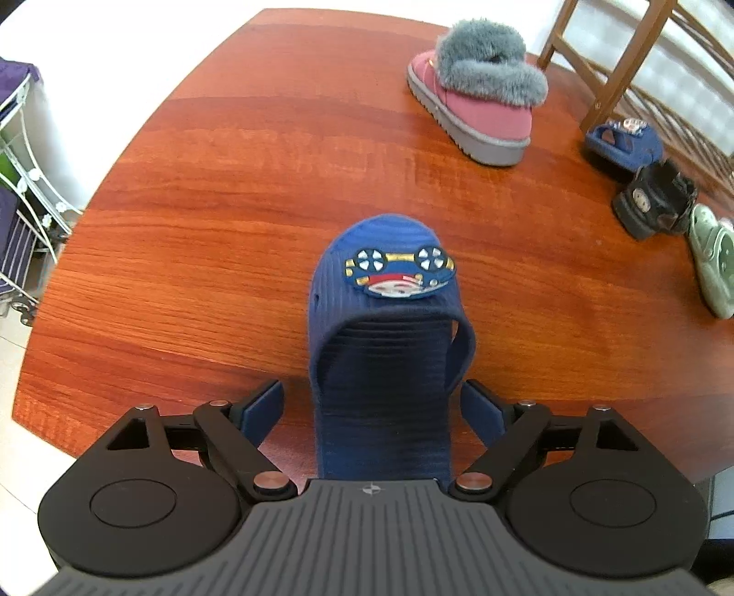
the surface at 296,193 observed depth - 242 mm
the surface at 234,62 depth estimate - 326 mm
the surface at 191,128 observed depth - 264 mm
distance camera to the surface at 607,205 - 298 mm
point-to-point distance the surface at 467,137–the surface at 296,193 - 156 mm
